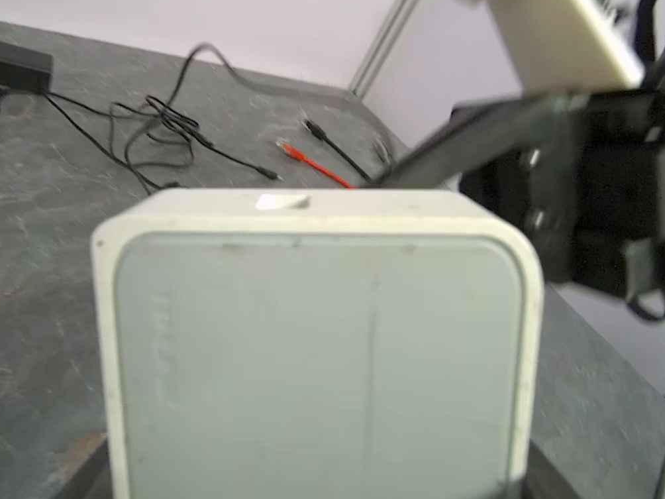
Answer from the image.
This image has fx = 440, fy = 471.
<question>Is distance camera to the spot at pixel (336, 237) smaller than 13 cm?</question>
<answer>yep</answer>
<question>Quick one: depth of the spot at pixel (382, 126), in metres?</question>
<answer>around 0.847 m</answer>
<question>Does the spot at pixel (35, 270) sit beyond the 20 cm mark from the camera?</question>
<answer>yep</answer>
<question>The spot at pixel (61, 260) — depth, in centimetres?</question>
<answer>around 30.1 cm</answer>
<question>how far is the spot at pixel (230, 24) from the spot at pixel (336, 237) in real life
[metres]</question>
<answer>around 0.698 m</answer>
